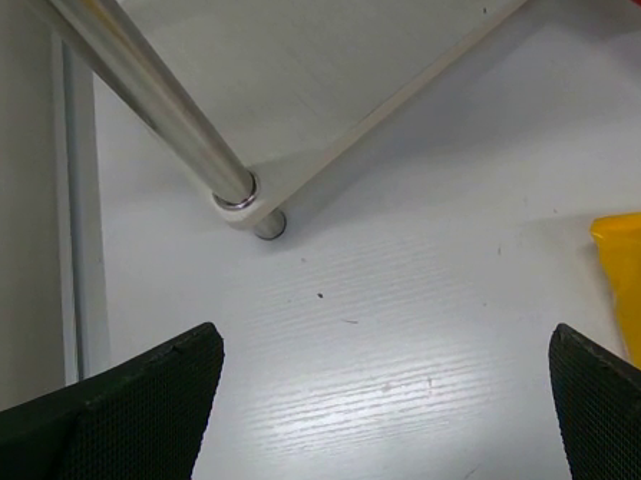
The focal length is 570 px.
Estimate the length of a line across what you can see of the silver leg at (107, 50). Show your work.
True span ~ 2.3 cm
Endpoints: (92, 66), (134, 25)
Span in the image = sqrt((134 - 92)**2 + (66 - 25)**2) = 59 px
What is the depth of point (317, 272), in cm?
40.6
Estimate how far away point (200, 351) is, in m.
0.133
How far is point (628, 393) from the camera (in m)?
0.095
